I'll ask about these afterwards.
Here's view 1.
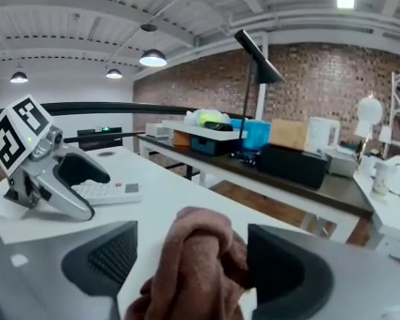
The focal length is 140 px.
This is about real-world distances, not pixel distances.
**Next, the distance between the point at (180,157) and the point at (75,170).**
Approx. 1.5ft

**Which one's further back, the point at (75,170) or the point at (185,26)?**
The point at (185,26)

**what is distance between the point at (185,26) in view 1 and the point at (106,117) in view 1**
Approx. 15.0ft

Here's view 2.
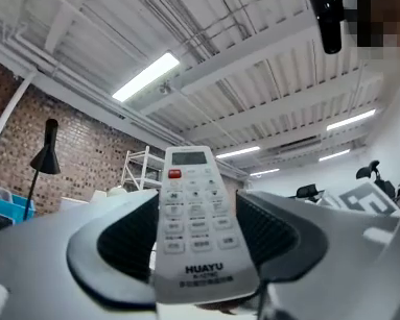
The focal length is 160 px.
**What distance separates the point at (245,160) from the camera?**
Approx. 17.2ft

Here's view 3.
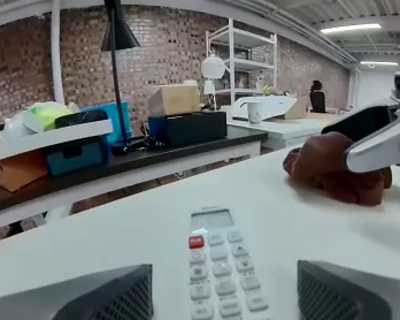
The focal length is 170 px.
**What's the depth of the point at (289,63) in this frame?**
Approx. 11.3ft

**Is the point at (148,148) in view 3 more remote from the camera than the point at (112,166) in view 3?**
Yep

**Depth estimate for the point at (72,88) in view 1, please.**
Approx. 11.9ft

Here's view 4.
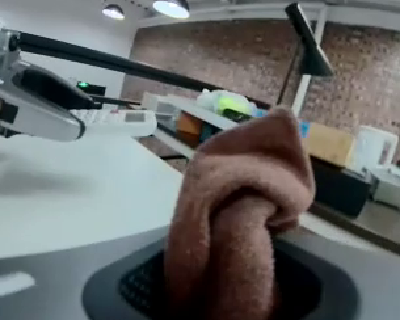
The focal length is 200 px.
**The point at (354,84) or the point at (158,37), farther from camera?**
The point at (158,37)

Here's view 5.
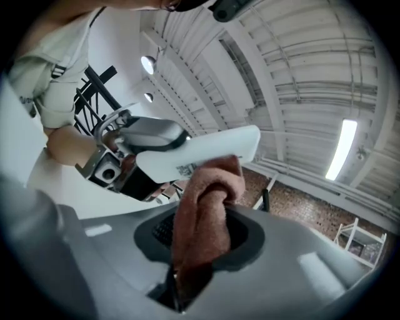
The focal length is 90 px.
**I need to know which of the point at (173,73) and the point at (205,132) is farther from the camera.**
The point at (205,132)

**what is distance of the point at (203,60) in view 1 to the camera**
Approx. 9.7ft

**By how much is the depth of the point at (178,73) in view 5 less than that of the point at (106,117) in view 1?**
7.8ft

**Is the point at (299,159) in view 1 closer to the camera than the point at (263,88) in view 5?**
Yep

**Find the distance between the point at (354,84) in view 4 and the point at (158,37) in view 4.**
Approx. 15.7ft

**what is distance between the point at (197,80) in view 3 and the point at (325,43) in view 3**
Approx. 11.9ft

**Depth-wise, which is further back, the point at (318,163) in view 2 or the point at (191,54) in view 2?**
The point at (318,163) in view 2

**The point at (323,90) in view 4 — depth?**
Approx. 6.8ft

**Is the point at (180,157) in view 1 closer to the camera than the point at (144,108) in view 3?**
Yep

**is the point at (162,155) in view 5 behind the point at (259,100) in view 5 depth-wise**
Nope

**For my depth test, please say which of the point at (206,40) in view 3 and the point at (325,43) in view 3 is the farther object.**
The point at (325,43) in view 3

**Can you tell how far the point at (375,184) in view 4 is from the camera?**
Approx. 1.6ft

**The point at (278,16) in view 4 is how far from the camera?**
Approx. 7.8ft

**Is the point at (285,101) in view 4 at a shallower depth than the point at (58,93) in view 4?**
Nope

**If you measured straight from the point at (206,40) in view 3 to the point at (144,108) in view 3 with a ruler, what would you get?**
Approx. 4.6ft

